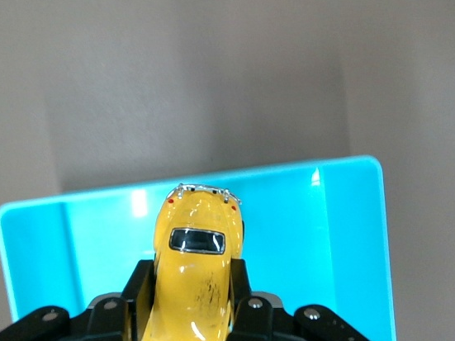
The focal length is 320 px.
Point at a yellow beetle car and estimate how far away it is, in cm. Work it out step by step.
Pixel: (197, 239)
Edges: (154, 265), (230, 274)
Span in the image = √((230 − 154)² + (274 − 265)²) = 77 px
Physical span ≈ 3.4 cm
Depth = focal length × physical span / span in the image = 320 × 3.4 / 77 = 14.1 cm
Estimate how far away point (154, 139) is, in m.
0.343
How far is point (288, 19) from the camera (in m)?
0.340
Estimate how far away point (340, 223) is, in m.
0.333
